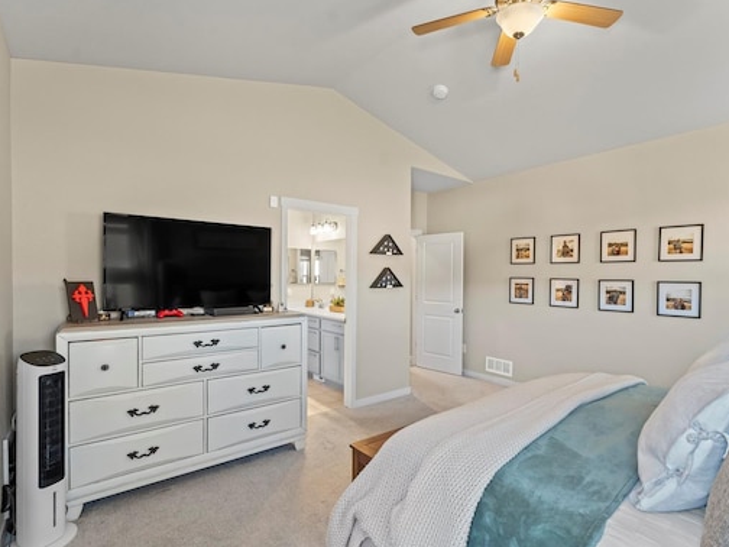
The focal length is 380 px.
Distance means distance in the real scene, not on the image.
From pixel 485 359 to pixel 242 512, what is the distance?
138 inches

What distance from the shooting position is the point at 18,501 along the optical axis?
6.53ft

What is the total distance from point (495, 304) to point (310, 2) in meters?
3.76

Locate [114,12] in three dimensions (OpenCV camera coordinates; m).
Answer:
(-1.39, -1.47, 2.29)

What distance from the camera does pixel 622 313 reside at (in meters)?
3.65

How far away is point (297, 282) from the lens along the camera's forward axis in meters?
5.71

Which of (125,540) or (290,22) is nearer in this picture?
(125,540)

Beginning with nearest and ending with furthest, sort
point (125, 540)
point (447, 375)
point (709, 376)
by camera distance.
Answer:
point (709, 376), point (125, 540), point (447, 375)

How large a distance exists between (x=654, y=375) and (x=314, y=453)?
10.5ft

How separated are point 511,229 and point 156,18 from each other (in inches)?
154

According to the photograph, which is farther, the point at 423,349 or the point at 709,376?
the point at 423,349

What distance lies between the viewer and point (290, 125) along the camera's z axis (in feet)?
11.8

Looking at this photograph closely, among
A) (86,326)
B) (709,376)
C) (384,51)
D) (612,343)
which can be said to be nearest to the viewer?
(709,376)

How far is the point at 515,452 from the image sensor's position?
135 centimetres

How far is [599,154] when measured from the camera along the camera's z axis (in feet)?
12.5

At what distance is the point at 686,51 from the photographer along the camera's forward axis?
2.49 meters

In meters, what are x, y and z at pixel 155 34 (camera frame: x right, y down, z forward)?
(-1.29, -1.50, 2.52)

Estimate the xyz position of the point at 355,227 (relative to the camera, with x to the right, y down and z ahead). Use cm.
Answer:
(-8, -47, 402)

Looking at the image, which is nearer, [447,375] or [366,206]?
[366,206]

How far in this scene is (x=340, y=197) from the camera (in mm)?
3913

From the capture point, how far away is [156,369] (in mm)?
2437

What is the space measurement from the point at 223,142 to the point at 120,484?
2487 mm

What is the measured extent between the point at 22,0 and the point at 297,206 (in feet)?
6.67
